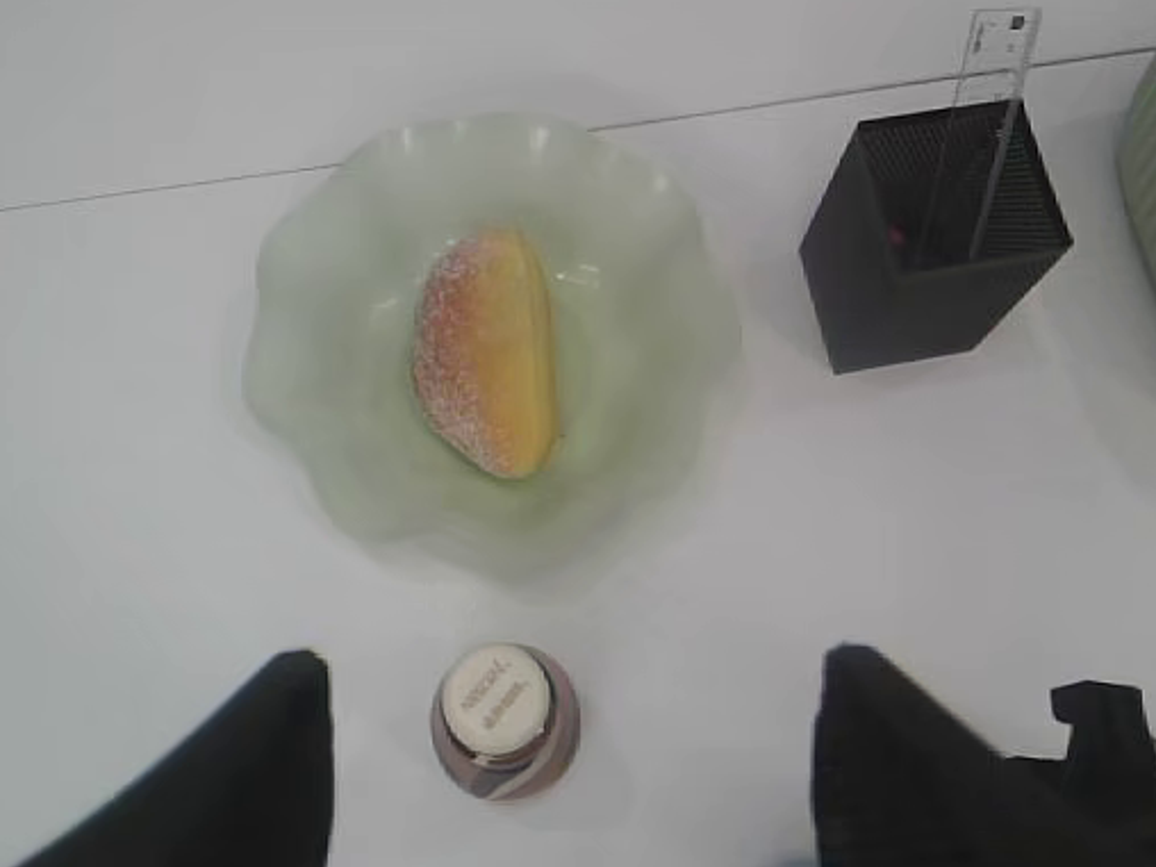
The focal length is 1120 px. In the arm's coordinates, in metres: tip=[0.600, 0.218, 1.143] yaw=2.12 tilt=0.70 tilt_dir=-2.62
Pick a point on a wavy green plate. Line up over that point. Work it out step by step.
Wavy green plate: pixel (645, 312)
Going straight down, the gripper lands at: (543, 796)
Gap right in the picture ~ 0.047 m
Gap up in the picture ~ 0.224 m
Picture right, in the arm's axes = (cos(yaw), sin(yaw)) = (cos(2.12), sin(2.12)) = (-0.522, 0.853)
Picture up, in the arm's axes = (-sin(yaw), cos(yaw)) = (-0.853, -0.522)
Move = gap right * picture right + gap up * picture up = 0.047 * (-0.522, 0.853) + 0.224 * (-0.853, -0.522) = (-0.216, -0.077) m
Target = tip + move = (0.600, 0.218) + (-0.216, -0.077) = (0.384, 0.141) m
Length of the move = sqrt((-0.216)**2 + (-0.077)**2) = 0.229 m
Lined up before the move (within 0.02 m)? 0.229 >= 0.02, so no
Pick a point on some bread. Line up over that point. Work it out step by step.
Bread: pixel (483, 328)
Going straight down, the gripper lands at: (543, 796)
Gap right in the picture ~ -0.028 m
Gap up in the picture ~ 0.193 m
Picture right, in the arm's axes = (cos(yaw), sin(yaw)) = (cos(2.12), sin(2.12)) = (-0.522, 0.853)
Picture up, in the arm's axes = (-sin(yaw), cos(yaw)) = (-0.853, -0.522)
Move = gap right * picture right + gap up * picture up = -0.028 * (-0.522, 0.853) + 0.193 * (-0.853, -0.522) = (-0.150, -0.125) m
Target = tip + move = (0.600, 0.218) + (-0.150, -0.125) = (0.450, 0.093) m
Length of the move = sqrt((-0.150)**2 + (-0.125)**2) = 0.195 m
Lined up before the move (within 0.02 m)? 0.195 >= 0.02, so no
